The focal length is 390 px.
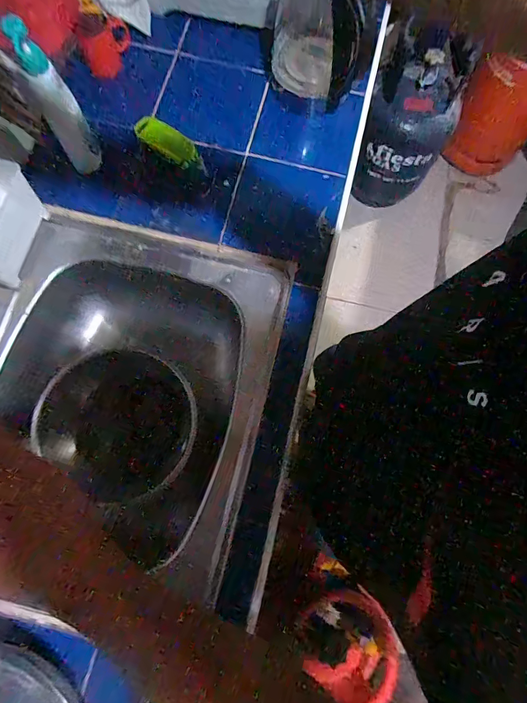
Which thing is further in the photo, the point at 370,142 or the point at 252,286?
the point at 370,142

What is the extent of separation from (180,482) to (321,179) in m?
0.61

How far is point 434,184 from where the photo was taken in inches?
50.32

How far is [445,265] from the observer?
1.38 meters

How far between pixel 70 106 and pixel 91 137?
53 mm

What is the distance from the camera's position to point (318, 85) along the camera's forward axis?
72.4 cm

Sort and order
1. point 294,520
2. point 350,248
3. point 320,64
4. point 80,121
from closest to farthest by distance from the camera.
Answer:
point 294,520 → point 80,121 → point 320,64 → point 350,248

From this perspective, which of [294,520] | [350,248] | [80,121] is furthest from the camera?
[350,248]

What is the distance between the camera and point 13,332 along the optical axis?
68.2 cm

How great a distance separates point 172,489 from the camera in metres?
0.66

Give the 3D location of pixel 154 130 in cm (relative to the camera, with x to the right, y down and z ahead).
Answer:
(-19.9, -40.3, 70.9)

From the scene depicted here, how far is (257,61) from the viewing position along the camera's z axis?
2.490 ft

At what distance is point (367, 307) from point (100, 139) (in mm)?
984

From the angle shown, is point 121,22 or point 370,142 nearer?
point 121,22

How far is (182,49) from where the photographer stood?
30.72 inches

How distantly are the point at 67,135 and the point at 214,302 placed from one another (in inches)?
13.96

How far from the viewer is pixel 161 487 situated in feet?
2.15

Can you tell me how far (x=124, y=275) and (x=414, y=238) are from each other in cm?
109.0

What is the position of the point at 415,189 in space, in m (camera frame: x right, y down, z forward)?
(0.503, -0.538, 1.288)

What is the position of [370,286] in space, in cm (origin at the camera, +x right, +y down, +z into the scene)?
(39.8, -24.3, 144.3)

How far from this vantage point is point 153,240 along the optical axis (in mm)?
706

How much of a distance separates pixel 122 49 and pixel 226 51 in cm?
20.1

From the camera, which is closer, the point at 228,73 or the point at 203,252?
the point at 203,252
